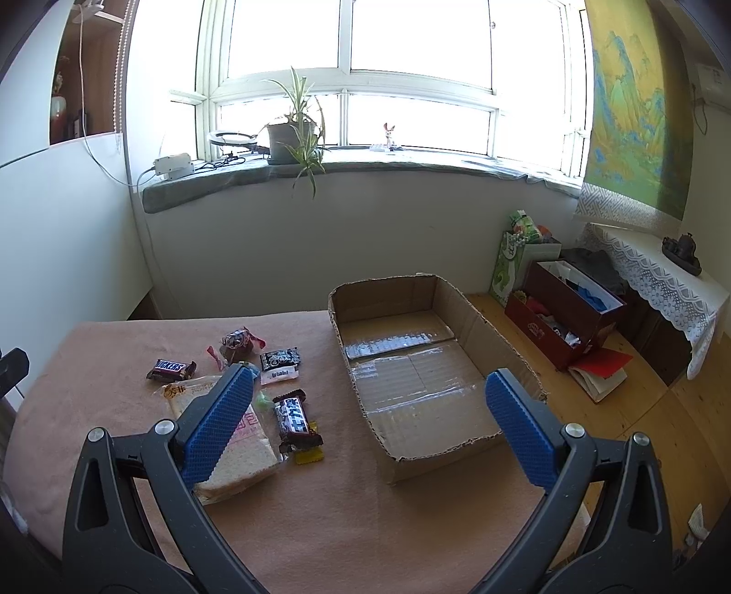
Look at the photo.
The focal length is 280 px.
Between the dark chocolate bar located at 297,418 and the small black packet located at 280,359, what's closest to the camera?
the dark chocolate bar
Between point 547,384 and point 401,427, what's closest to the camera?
point 401,427
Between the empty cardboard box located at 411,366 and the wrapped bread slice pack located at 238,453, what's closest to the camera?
the wrapped bread slice pack
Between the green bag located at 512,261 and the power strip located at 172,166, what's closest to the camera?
the power strip
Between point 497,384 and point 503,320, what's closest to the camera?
point 497,384
